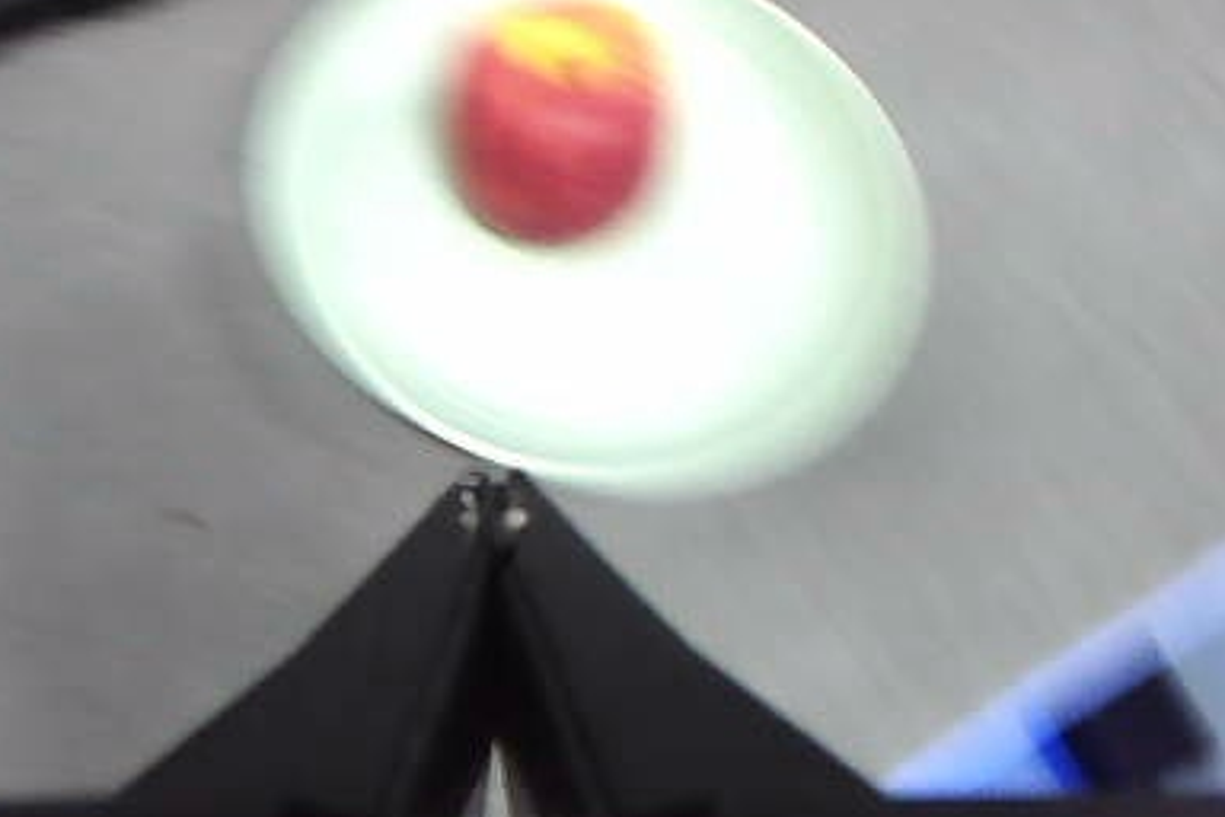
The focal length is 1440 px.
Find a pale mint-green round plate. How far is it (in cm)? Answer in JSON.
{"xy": [684, 352], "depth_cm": 44.4}
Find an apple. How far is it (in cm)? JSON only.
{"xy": [556, 81], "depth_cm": 42.1}
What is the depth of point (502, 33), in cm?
43.7
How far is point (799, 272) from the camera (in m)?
0.462
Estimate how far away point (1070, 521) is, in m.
0.428
